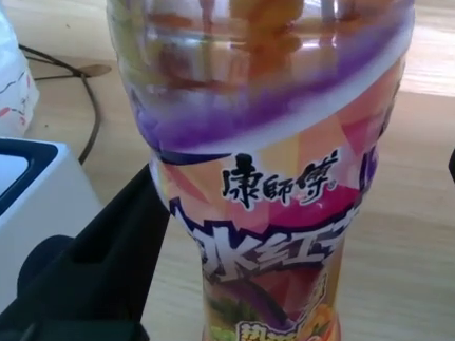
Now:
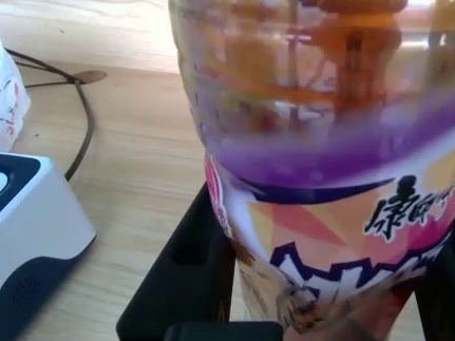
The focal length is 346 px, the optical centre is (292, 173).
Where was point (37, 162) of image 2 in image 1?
[55, 147]
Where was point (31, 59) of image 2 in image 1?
[39, 53]
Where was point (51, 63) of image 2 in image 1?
[58, 57]
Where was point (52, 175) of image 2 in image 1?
[68, 160]
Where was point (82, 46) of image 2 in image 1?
[88, 41]
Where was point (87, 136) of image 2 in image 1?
[94, 127]
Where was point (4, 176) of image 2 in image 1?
[25, 161]
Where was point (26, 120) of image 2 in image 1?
[36, 112]
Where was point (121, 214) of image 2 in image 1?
hidden
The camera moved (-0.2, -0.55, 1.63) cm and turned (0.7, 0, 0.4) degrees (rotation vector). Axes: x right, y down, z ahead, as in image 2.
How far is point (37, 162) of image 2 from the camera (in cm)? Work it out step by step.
In image 1: (55, 147)
Lens distortion: small
Corrected for the turn = (55, 147) rotated by (-0.7, 0, -0.4) degrees = (55, 153)
Disparity in x = 55 − 37 = 18 px
Pixels from centre = 55 − 292 = -237 px
Depth = (focal length × move right − pixels from centre × move ahead) / disparity = (346 × (-0.2) − (-237) × 1.63) / 18 = (-69.2 − (-386.31)) / 18 = 317.11 / 18 = 17.6 cm
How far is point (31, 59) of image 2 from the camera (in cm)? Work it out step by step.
In image 1: (39, 53)
Lens distortion: small
Corrected for the turn = (39, 53) rotated by (-0.7, 0, -0.4) degrees = (39, 59)
Disparity in x = 39 − 31 = 8 px, too small to triangulate
Depth by eye ≈ 48.6 cm
